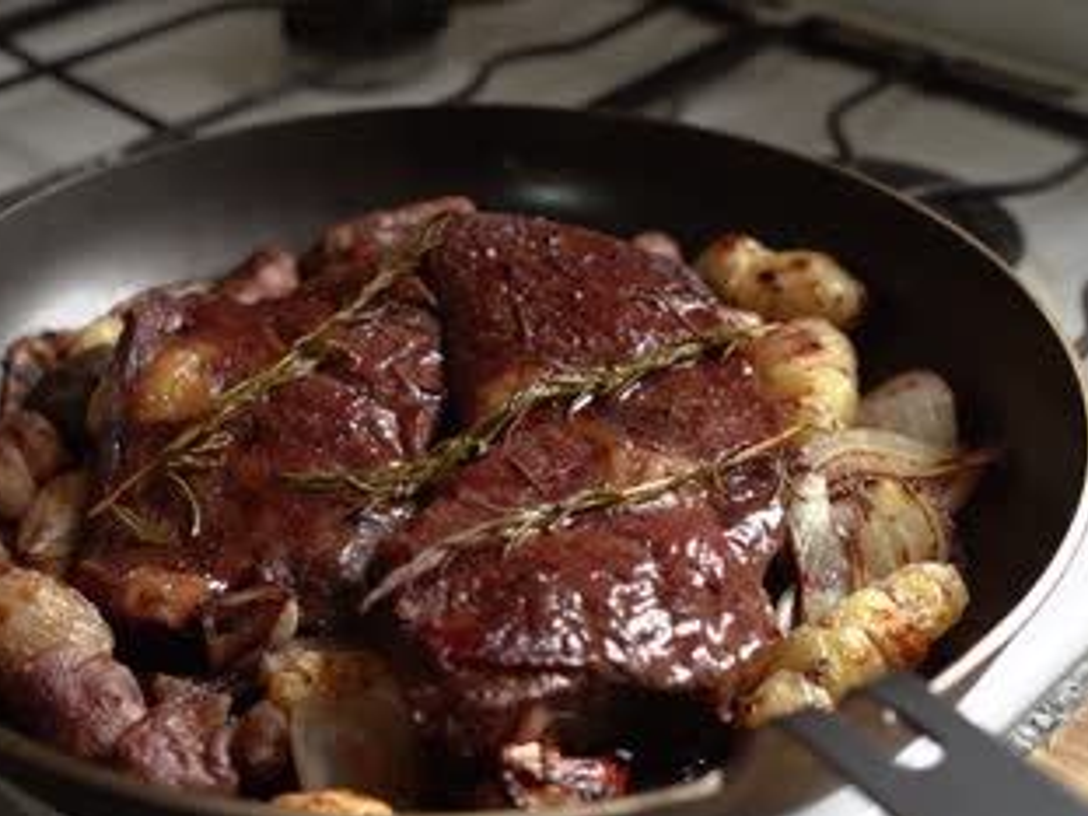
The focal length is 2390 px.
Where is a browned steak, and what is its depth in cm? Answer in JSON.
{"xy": [589, 565], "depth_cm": 45.1}
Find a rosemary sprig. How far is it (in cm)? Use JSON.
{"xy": [516, 408], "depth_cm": 50.2}
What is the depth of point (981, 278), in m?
0.532
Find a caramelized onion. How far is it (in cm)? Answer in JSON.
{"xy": [872, 509], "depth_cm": 49.5}
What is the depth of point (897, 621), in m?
0.459
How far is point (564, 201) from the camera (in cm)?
61.2
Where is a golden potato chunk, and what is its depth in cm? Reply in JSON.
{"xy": [858, 642], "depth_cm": 45.3}
